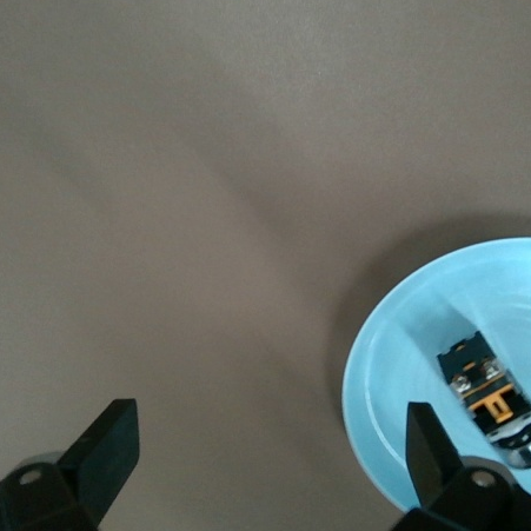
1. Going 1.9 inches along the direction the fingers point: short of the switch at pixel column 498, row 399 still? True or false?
True
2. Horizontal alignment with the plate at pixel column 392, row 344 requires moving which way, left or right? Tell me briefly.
Right!
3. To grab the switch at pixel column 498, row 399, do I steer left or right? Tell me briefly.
Right, judging by the image.
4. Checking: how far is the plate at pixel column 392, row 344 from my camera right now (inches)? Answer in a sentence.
It's about 10.4 inches away.
